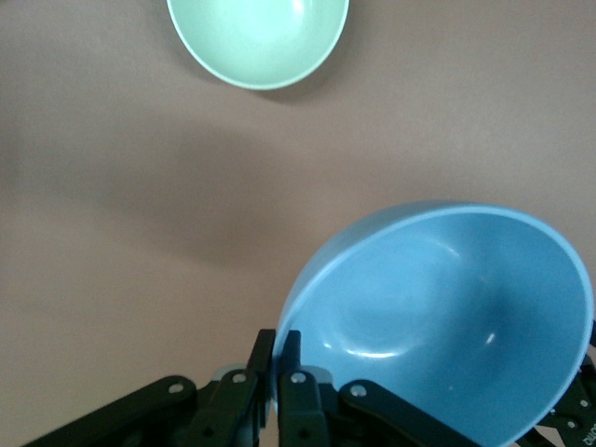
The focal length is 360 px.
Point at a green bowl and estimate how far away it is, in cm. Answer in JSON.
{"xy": [257, 44], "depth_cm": 31.0}
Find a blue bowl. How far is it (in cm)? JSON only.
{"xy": [456, 304], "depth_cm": 18.6}
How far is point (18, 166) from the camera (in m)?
0.348
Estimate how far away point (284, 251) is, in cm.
38.8
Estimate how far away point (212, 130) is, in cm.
34.5
